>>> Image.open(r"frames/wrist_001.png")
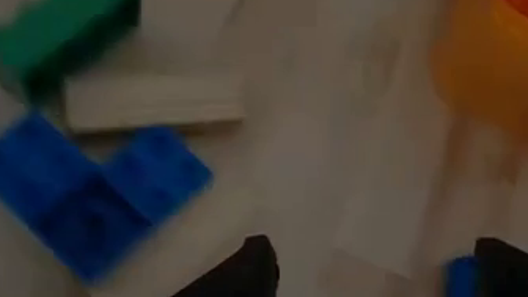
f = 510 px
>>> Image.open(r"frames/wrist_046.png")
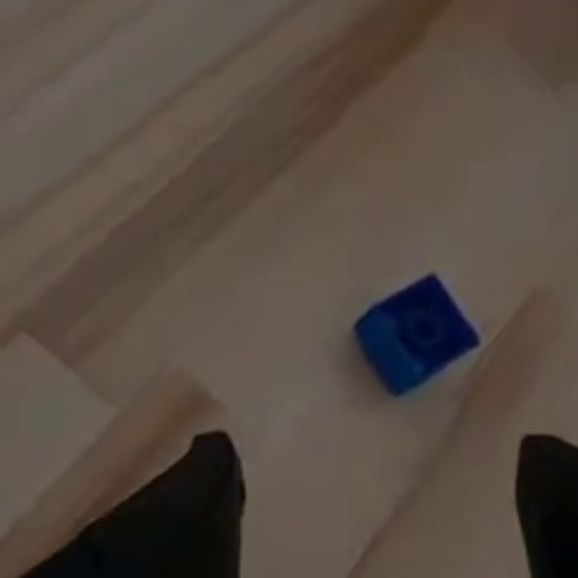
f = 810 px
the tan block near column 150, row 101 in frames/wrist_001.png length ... 71 mm
